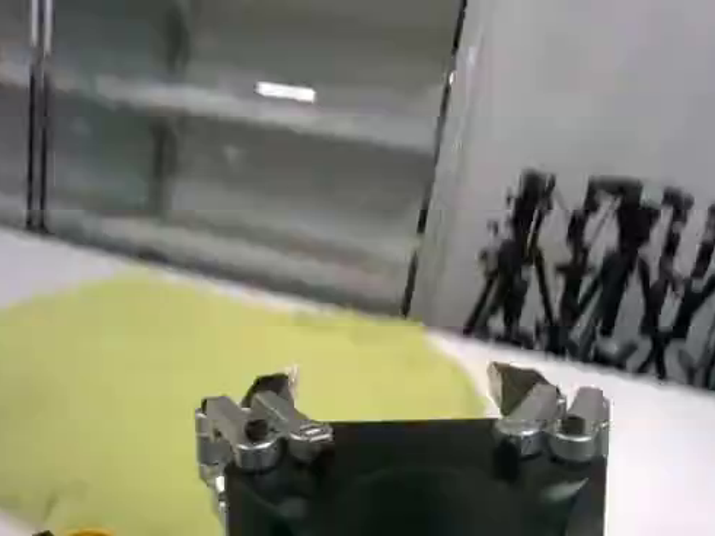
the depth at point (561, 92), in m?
That's 1.069 meters.
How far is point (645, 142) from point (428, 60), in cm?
It's about 52.0 centimeters.
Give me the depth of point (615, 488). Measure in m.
0.299 meters, roughly.
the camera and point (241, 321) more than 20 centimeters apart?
Yes.
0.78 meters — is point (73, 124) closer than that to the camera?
No.
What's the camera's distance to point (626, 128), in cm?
It's about 104.5 centimeters away.
